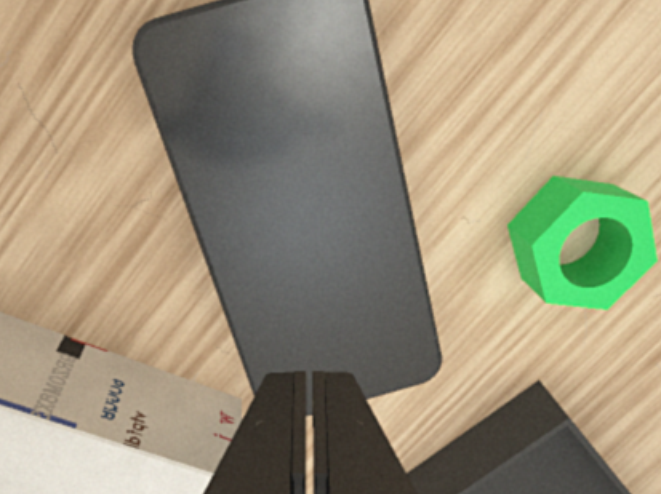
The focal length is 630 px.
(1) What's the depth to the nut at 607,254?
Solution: Approx. 8.6 inches.
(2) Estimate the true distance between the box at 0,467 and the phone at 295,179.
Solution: Approx. 4.7 inches.
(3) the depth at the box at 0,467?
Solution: Approx. 6.9 inches.
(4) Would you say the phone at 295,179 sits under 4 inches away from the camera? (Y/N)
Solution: N.
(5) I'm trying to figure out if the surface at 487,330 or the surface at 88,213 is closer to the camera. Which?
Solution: The surface at 88,213.
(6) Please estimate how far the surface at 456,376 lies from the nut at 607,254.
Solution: Approx. 2.7 inches.
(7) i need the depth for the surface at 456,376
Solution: Approx. 9.4 inches.
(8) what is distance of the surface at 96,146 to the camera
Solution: Approx. 7.5 inches.
